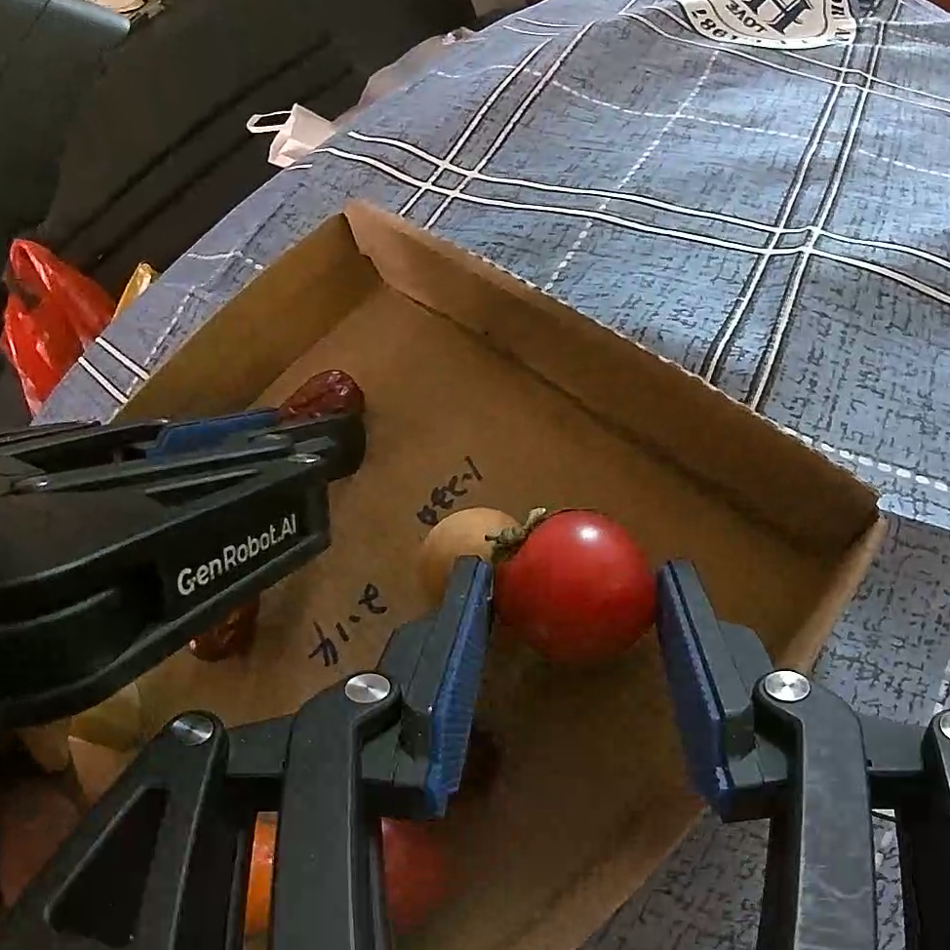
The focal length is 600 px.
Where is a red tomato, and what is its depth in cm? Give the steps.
Pixel: (575, 591)
Endpoints: (525, 539), (632, 643)
Span in pixels = √((632 − 525)² + (643 − 539)²) = 149 px
Actual span ≈ 2.9 cm
Depth = focal length × actual span / span in pixels = 600 × 2.9 / 149 = 11.7 cm
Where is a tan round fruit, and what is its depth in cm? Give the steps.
Pixel: (461, 534)
Endpoints: (419, 579), (499, 510)
Span in pixels = √((499 − 419)² + (579 − 510)²) = 106 px
Actual span ≈ 2.5 cm
Depth = focal length × actual span / span in pixels = 600 × 2.5 / 106 = 14.2 cm
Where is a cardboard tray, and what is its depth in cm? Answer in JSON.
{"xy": [499, 393], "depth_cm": 18.3}
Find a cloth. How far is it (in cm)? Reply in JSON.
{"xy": [917, 234], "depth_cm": 18.5}
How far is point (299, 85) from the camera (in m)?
0.82
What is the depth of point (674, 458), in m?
0.15
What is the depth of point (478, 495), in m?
0.17
